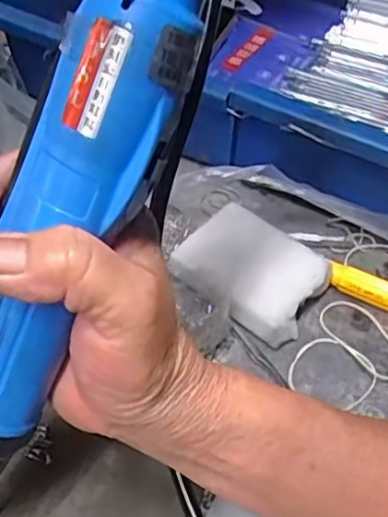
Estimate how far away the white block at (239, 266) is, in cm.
38.9
